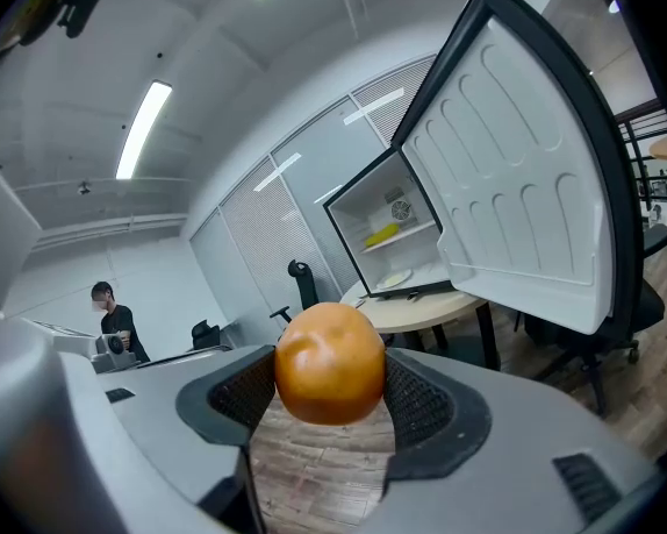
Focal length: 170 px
(1) Does the spot at pixel (185, 155) sit beyond the 100cm mark from the camera? Return a boolean.
Solution: true
(2) Note to self: check how much farther the spot at pixel (250, 233) is from the camera than the spot at pixel (305, 278). Reply in plain English.
Solution: The extra depth of the spot at pixel (250, 233) over the spot at pixel (305, 278) is 38.1cm.
(3) Camera distance of the spot at pixel (458, 353)? Reply in plain English.
Solution: From the viewpoint of this photo, the spot at pixel (458, 353) is 103.6cm away.
(4) I need the actual distance from the spot at pixel (420, 134) to the spot at pixel (250, 233), not the on-screen one. Reply in plain English.
Solution: The spot at pixel (250, 233) lies at a distance from the spot at pixel (420, 134) of about 221.8cm.
(5) Can you estimate how far the spot at pixel (185, 155) is from the spot at pixel (305, 278)? Reply in plain English.
Solution: Measured point to point, the spot at pixel (305, 278) and the spot at pixel (185, 155) are 284.0cm apart.
